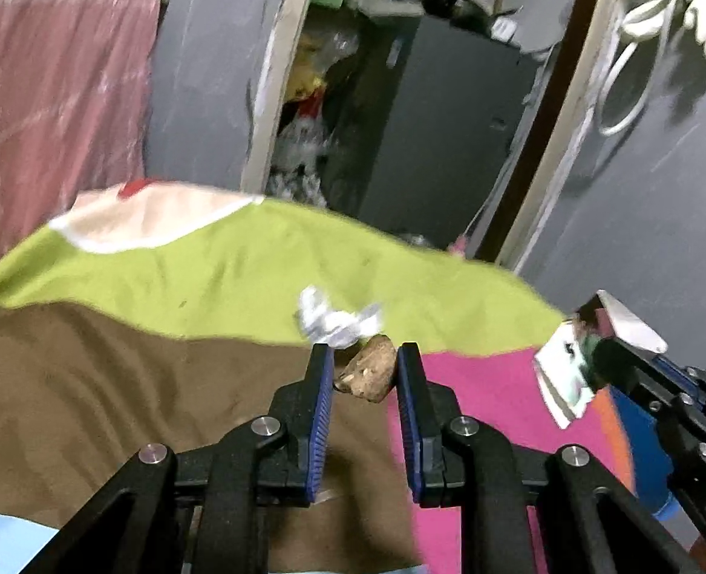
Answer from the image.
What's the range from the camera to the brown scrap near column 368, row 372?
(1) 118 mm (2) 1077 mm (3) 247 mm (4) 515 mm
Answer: 1
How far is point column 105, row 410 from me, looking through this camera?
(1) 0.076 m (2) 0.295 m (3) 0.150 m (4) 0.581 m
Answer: 3
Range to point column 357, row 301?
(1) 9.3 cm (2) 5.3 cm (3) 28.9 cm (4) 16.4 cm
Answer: 3
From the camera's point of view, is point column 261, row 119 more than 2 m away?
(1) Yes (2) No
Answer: 2
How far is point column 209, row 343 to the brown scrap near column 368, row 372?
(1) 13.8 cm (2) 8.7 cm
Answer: 1
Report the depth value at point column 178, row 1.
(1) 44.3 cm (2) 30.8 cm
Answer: 1
